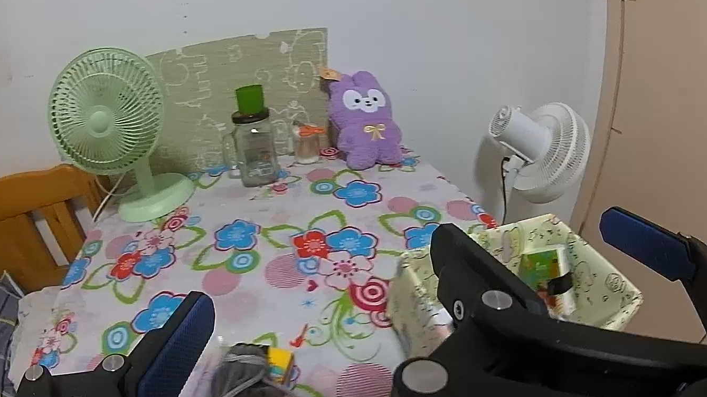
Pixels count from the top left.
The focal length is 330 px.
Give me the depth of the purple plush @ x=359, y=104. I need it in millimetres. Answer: 649 millimetres.
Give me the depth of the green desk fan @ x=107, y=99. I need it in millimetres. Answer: 376 millimetres.
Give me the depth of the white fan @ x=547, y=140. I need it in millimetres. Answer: 721 millimetres.
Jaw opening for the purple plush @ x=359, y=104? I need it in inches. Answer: 4.6 inches.
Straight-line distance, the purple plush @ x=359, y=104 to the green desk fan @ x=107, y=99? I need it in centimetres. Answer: 47.7 centimetres.
